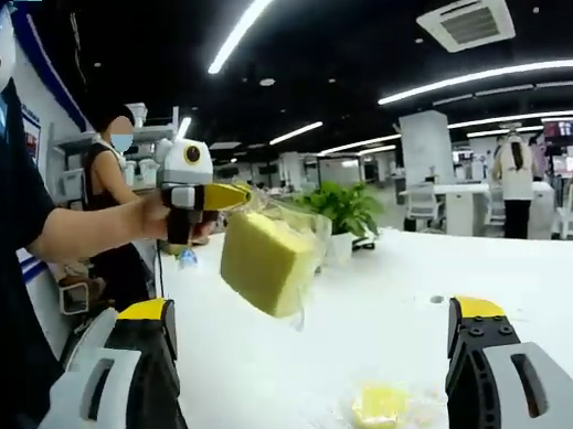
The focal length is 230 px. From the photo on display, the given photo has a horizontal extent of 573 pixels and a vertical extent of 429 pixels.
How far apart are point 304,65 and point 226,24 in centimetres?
142.9

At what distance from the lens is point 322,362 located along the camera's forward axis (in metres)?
0.370

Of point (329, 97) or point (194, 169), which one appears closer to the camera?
point (194, 169)

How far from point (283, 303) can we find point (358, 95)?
4.510 meters

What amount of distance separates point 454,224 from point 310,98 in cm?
327.6

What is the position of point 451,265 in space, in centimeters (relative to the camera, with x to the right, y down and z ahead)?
(54.4, 18.2, 62.9)

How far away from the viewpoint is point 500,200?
1902 mm

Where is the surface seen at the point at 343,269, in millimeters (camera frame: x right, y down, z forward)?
(203, 201, 808)

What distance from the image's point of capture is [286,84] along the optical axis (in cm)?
343.2

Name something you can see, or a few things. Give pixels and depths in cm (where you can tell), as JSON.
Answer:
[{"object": "white table", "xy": [530, 292]}, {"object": "clear plastic bag", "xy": [307, 235]}, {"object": "potted green plant", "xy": [341, 207], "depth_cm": 78.8}]

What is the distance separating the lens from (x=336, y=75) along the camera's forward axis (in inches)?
123.75

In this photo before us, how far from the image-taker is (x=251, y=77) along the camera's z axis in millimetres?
3114

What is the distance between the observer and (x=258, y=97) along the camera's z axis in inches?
149.58

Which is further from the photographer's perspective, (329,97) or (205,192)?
(329,97)

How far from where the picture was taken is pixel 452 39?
4.701ft

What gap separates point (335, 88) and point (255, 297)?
4180 mm

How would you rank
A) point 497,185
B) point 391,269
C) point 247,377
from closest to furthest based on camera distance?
1. point 247,377
2. point 391,269
3. point 497,185

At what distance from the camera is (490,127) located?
3887 millimetres
